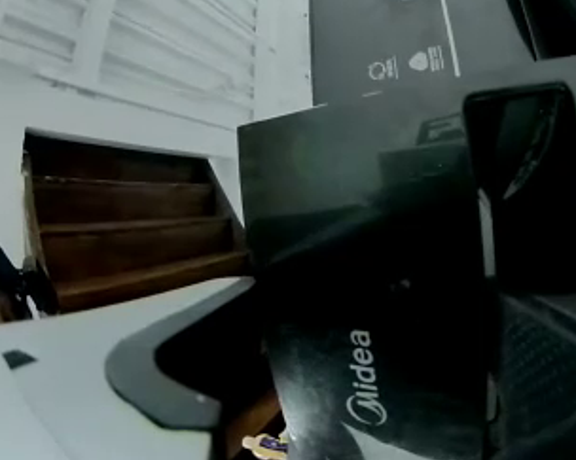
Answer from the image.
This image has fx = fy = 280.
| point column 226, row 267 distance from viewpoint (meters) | 1.85 |
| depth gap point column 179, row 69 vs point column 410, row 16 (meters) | 1.90 |
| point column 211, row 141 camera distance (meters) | 2.05 |
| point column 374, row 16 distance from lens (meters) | 0.13 |
